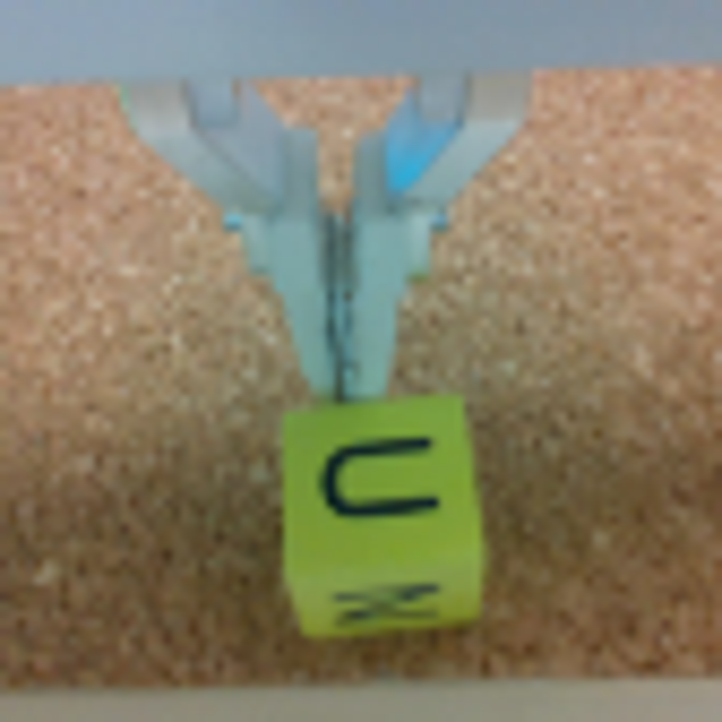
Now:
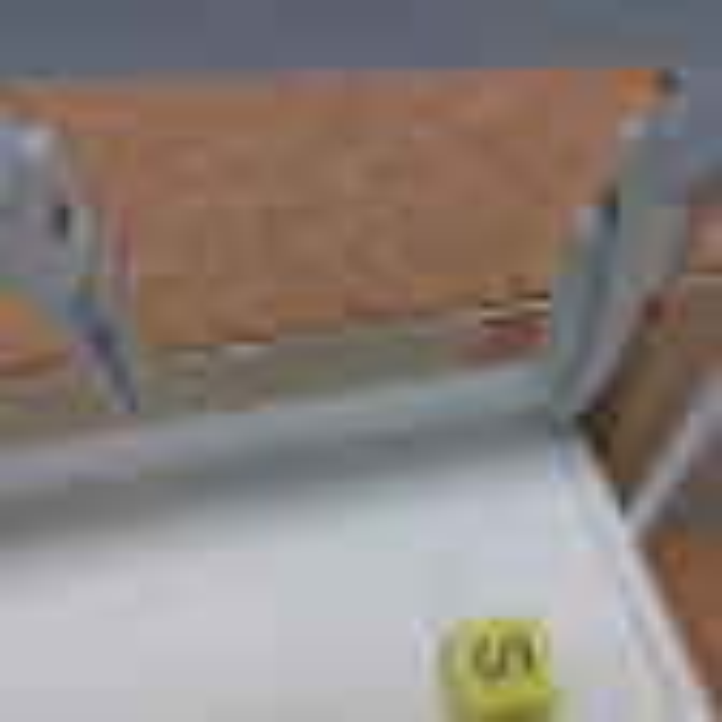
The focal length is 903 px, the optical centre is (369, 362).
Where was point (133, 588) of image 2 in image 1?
out of view
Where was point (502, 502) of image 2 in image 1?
out of view
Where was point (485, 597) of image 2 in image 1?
out of view
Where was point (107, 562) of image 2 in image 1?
out of view
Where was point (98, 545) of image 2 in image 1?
out of view
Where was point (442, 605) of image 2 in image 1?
out of view
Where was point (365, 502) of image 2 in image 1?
out of view
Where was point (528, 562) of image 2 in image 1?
out of view
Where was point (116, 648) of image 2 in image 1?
out of view
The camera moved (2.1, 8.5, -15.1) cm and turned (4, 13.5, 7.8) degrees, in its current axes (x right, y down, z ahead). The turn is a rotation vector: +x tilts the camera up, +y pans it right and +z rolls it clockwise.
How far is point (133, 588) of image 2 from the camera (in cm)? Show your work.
Match in image 1: out of view, so can't triangulate
Depth ≈ 38.0 cm
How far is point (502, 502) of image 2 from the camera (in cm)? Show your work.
Match in image 1: out of view, so can't triangulate
Depth ≈ 42.1 cm
